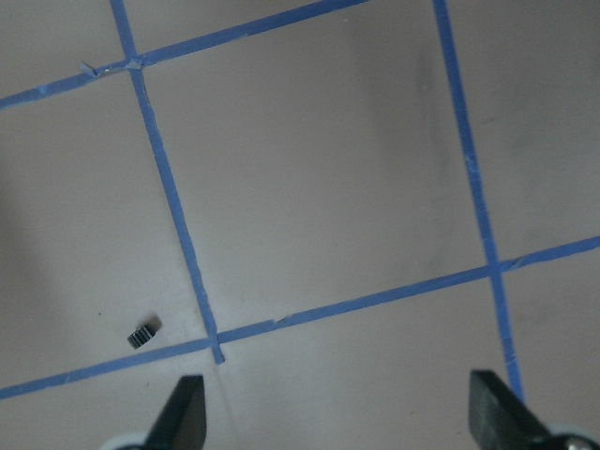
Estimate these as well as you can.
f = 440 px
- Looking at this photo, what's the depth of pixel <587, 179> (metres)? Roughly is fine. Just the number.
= 0.35
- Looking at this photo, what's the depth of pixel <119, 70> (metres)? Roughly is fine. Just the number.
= 0.35
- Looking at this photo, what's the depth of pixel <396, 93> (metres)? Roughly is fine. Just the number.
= 0.35
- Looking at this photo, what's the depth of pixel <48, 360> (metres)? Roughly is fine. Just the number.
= 0.39
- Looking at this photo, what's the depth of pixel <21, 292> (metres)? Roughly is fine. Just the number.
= 0.38
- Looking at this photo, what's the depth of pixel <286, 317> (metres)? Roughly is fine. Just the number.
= 0.38
